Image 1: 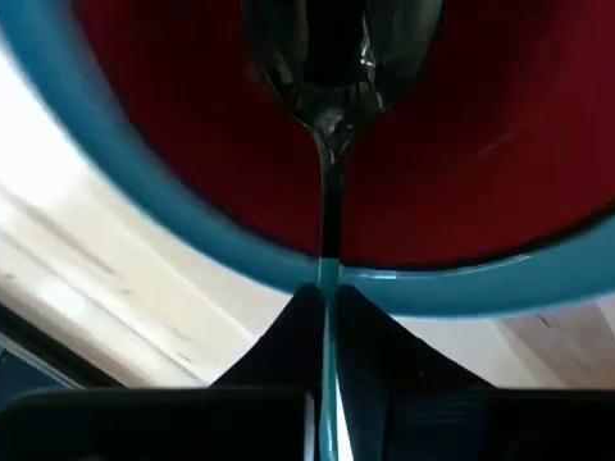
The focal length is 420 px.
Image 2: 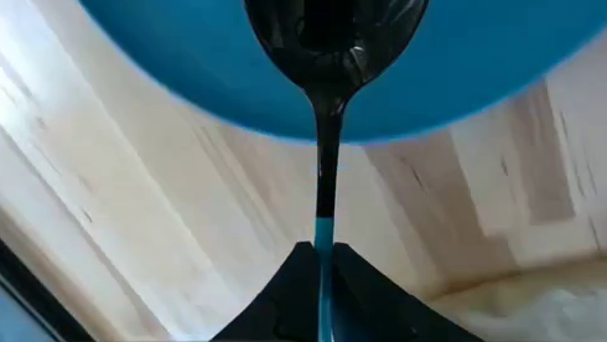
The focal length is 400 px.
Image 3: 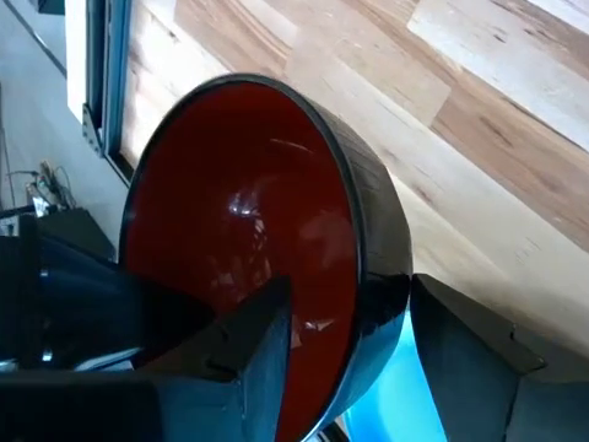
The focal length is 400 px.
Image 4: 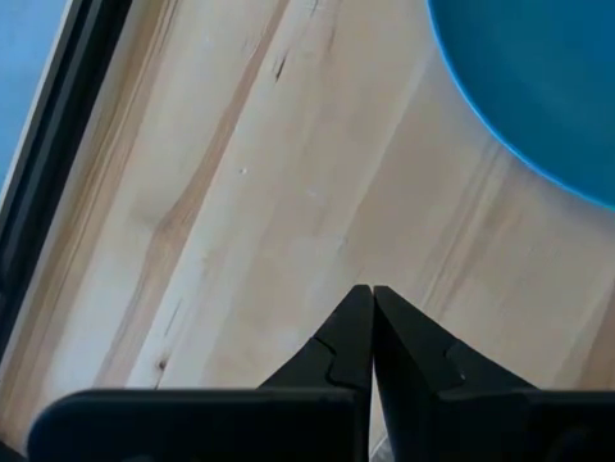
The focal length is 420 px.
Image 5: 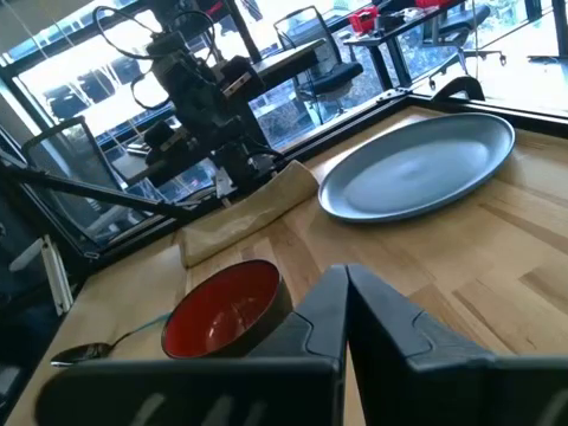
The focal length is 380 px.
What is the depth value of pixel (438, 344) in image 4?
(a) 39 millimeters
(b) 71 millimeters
b
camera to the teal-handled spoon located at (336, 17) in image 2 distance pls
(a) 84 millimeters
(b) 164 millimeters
a
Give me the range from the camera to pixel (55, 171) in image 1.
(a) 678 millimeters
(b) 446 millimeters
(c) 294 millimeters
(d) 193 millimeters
d
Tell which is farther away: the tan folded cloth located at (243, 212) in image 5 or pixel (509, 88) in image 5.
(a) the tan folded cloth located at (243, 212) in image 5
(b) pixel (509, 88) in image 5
b
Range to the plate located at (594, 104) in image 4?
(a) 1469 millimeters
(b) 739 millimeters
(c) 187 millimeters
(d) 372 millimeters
c
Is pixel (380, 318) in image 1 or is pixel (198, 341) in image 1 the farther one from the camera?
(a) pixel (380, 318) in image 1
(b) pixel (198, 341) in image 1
b
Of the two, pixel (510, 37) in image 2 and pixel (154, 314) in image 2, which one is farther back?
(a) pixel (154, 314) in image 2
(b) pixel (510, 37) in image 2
a
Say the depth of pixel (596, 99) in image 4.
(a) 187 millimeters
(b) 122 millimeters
a
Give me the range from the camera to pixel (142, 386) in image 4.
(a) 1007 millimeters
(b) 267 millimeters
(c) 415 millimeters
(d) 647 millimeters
b
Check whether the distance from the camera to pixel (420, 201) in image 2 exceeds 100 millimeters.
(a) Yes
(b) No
a
